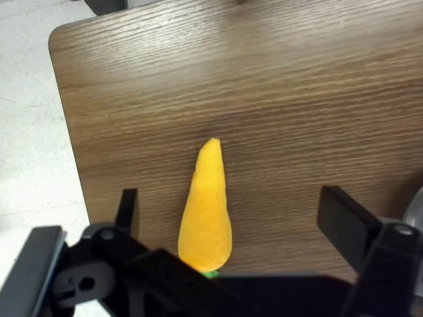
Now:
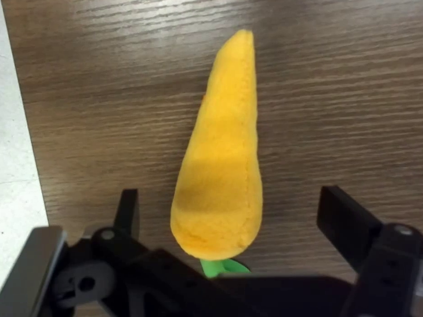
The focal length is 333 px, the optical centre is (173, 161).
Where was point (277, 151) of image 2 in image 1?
[241, 202]
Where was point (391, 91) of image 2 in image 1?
[304, 166]
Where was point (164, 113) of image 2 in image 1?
[171, 182]
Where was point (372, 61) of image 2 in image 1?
[291, 150]
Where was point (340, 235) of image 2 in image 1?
on the gripper
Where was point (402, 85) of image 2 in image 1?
[309, 162]
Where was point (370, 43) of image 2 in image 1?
[288, 140]
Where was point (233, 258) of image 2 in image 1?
[217, 270]
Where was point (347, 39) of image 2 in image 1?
[276, 138]
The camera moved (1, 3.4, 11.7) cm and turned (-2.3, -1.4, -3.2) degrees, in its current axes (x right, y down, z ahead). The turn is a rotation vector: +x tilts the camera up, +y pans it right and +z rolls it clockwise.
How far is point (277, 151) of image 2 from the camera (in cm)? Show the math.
In image 1: (241, 202)
Lens distortion: small
With the camera's turn undone = (241, 202) rotated by (2.3, 1.4, 3.2) degrees = (247, 193)
Shift in y = 193 - 151 = 42 px
Pixels from centre = 193 - 161 = 32 px
Depth = (focal length × move down - pixels from centre × move ahead) / shift = (333 × 3.4 - 32 × 11.7) / 42 = (1132.2 - 374.4) / 42 = 757.8 / 42 = 18.0 cm
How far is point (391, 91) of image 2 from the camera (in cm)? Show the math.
In image 1: (304, 166)
Lens distortion: small
With the camera's turn undone = (304, 166) rotated by (2.3, 1.4, 3.2) degrees = (313, 160)
Shift in x = 313 - 391 = -78 px
Pixels from centre = 313 - 173 = 140 px
Depth = (focal length × move right - pixels from centre × move ahead) / shift = (333 × 1 - 140 × 11.7) / (-78) = (333 - 1638) / (-78) = -1305 / (-78) = 16.7 cm
